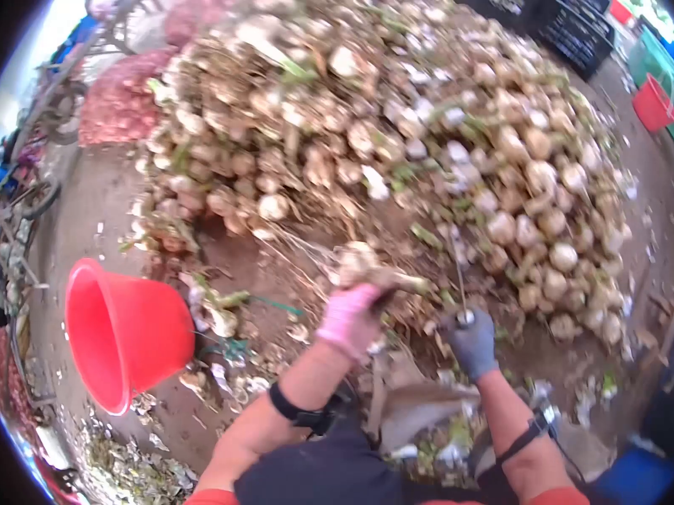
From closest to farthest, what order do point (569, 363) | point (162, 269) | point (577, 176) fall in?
point (577, 176) < point (569, 363) < point (162, 269)

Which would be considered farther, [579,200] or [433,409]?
[433,409]

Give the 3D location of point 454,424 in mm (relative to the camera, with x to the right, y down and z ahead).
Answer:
(223, 340, 385)

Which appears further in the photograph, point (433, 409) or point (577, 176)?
point (433, 409)

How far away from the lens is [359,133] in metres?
0.432

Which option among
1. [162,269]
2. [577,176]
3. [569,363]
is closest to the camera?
[577,176]

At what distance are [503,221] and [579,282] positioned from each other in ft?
0.663

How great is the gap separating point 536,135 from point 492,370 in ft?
1.336

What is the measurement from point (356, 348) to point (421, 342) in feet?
0.713

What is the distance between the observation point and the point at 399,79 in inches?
19.71

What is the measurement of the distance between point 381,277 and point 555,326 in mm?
425

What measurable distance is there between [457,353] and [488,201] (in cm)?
29.0

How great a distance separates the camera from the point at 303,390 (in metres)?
0.264

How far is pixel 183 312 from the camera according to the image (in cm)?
49.1

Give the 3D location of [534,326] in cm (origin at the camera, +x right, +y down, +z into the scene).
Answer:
(41.4, 16.1, 41.1)

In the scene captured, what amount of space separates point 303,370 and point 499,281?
39.4cm

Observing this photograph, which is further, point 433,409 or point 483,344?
point 433,409

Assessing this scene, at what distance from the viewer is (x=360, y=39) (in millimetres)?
389

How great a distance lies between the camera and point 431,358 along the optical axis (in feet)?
1.424

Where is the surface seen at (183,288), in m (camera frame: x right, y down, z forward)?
(-0.374, 0.087, 0.545)

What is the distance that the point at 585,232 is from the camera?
33.1 centimetres

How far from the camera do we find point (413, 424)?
16.17 inches

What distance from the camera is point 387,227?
48.8 cm
